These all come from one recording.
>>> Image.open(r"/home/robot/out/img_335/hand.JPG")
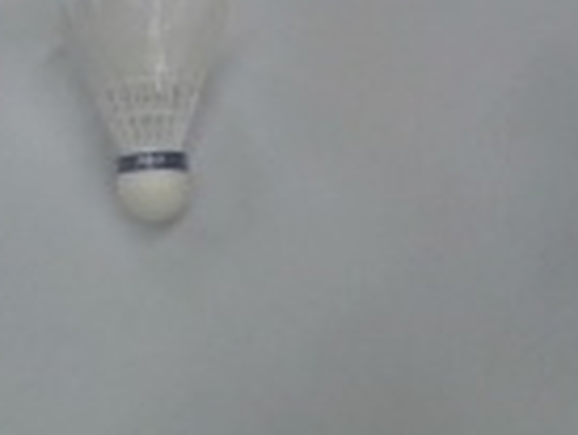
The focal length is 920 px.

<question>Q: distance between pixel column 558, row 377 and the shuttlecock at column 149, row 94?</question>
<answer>They're about 19.4 centimetres apart.</answer>
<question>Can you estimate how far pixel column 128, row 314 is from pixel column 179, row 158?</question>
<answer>5.7 centimetres or so.</answer>
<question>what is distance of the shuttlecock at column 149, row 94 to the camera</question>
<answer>The shuttlecock at column 149, row 94 sits about 31.1 centimetres away.</answer>
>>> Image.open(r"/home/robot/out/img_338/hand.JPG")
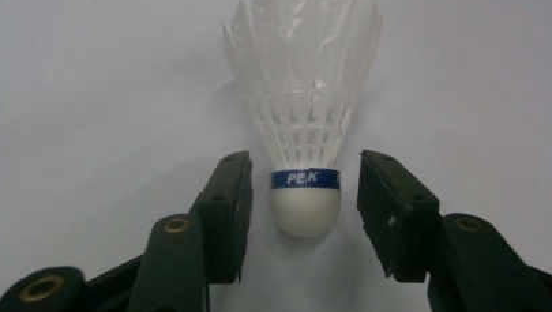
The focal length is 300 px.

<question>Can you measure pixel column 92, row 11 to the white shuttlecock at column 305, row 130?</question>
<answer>Straight line: 12.9 centimetres.</answer>
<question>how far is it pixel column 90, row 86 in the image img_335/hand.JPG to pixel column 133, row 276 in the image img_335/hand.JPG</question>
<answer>I'd say 6.8 centimetres.</answer>
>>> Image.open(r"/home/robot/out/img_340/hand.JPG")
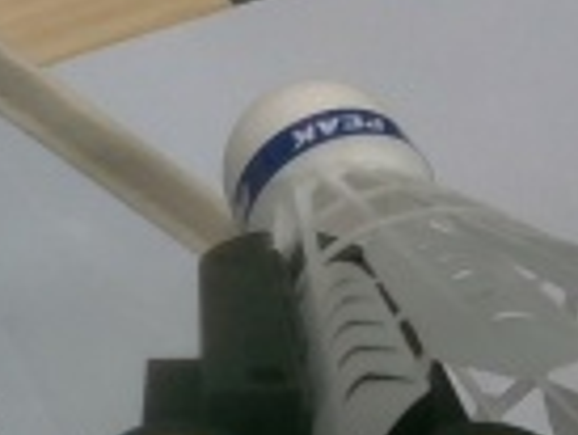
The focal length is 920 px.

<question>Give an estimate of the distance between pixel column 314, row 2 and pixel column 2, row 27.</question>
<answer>Around 16.4 centimetres.</answer>
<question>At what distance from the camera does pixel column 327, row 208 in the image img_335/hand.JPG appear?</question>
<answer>Its depth is about 36.3 centimetres.</answer>
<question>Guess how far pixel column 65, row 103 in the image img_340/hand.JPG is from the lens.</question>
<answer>It's about 14.5 centimetres away.</answer>
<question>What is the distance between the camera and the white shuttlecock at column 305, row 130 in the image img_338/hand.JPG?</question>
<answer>10.0 centimetres or so.</answer>
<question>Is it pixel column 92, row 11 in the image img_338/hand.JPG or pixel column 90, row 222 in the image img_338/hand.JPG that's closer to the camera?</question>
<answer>Pixel column 90, row 222 in the image img_338/hand.JPG sits closer.</answer>
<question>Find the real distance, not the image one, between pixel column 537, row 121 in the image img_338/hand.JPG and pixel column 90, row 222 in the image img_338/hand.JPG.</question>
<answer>I get 22.5 centimetres.</answer>
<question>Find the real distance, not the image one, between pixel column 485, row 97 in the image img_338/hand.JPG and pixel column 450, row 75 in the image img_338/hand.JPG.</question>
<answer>The distance is about 2.3 centimetres.</answer>
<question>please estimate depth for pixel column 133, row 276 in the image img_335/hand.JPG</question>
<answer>It's 32.0 centimetres away.</answer>
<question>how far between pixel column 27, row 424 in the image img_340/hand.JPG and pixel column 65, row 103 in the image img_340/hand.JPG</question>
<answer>Roughly 21.4 centimetres.</answer>
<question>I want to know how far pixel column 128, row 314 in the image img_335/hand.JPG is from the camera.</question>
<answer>Roughly 31.4 centimetres from the viewpoint.</answer>
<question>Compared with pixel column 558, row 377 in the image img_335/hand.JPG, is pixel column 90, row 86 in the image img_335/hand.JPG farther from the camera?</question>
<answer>no</answer>
